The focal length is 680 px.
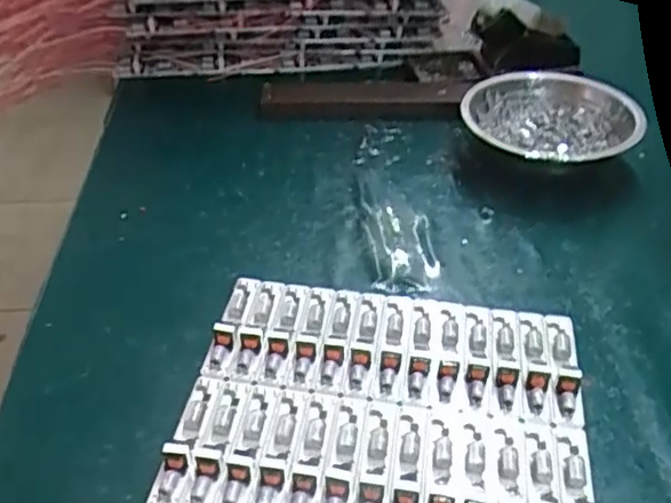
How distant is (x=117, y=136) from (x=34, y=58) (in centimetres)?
12.0

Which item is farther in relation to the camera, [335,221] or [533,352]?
[335,221]

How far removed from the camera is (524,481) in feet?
0.993

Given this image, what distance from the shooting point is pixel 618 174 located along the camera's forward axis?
0.476 metres

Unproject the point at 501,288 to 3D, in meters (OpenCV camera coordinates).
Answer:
(0.099, 0.022, 0.405)

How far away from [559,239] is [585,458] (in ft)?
0.552

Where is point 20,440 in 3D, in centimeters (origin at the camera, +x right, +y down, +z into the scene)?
(-14.8, 8.9, 31.7)

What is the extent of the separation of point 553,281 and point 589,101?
182 millimetres

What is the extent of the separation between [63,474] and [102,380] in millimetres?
61

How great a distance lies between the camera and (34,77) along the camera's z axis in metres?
0.649

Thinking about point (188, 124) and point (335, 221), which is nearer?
point (335, 221)

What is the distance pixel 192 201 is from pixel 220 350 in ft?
0.497

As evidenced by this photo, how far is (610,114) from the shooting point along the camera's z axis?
51.1 cm

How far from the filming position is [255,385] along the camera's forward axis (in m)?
0.350

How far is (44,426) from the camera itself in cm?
32.5

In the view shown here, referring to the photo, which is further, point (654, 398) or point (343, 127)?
point (343, 127)

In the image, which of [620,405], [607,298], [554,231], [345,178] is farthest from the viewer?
[345,178]

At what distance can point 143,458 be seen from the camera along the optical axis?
318 mm

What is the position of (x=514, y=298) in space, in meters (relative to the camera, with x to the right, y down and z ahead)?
(0.106, 0.028, 0.399)

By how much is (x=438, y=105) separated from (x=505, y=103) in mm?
53

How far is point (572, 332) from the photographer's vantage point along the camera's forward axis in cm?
37.4

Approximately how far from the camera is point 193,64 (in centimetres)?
63.5

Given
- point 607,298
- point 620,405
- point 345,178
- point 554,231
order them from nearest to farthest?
point 620,405 < point 607,298 < point 554,231 < point 345,178
